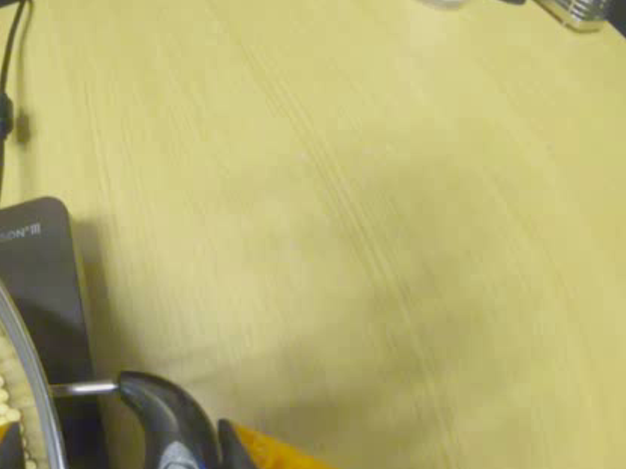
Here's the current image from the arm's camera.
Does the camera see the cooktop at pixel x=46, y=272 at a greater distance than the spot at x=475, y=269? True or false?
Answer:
False
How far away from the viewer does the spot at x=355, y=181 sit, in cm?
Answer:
I'd estimate 31 cm.
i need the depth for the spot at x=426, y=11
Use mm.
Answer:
412 mm.
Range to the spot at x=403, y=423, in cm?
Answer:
The spot at x=403, y=423 sits about 24 cm away.
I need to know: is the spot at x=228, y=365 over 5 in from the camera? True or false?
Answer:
True
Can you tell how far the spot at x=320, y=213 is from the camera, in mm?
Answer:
About 293 mm from the camera.
